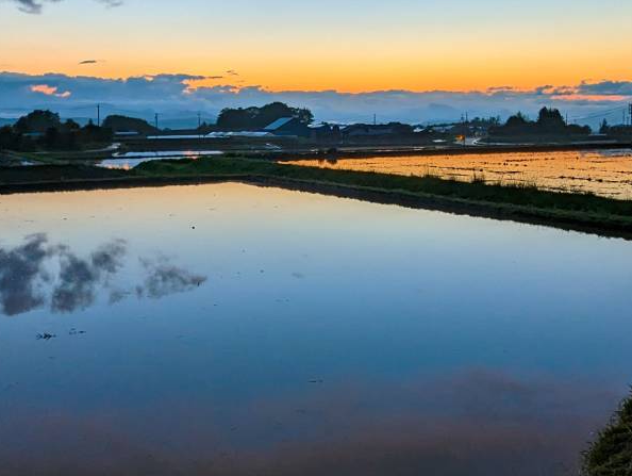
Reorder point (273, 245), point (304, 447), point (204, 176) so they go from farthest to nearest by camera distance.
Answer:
1. point (204, 176)
2. point (273, 245)
3. point (304, 447)

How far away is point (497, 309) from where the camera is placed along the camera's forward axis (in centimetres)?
866

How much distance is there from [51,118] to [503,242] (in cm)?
5909

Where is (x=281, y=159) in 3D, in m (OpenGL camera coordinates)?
(-1.96, 4.58, -38.14)

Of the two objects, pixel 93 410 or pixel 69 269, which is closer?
pixel 93 410

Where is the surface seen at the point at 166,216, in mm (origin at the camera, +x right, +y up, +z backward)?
(-3767, 623, -17300)

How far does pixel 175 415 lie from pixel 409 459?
191cm

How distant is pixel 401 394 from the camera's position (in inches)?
237

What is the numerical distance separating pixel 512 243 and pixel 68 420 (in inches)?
385

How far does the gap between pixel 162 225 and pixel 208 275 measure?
5642mm

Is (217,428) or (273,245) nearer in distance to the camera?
(217,428)

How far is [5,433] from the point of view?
5.38 metres

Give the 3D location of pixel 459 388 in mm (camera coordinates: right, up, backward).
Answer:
(1235, -1254, -6154)

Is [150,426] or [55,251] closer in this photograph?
[150,426]

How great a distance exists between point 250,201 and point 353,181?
16.8 ft

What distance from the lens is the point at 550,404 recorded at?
5839 mm

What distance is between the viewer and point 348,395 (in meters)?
6.02

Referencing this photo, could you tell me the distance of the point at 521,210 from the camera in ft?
56.4

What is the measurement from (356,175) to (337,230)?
10330 millimetres

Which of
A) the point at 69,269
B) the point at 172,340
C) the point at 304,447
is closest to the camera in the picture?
the point at 304,447

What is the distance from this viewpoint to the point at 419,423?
5.47 meters

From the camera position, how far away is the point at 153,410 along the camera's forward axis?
228 inches

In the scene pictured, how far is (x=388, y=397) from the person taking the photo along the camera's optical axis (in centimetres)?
596
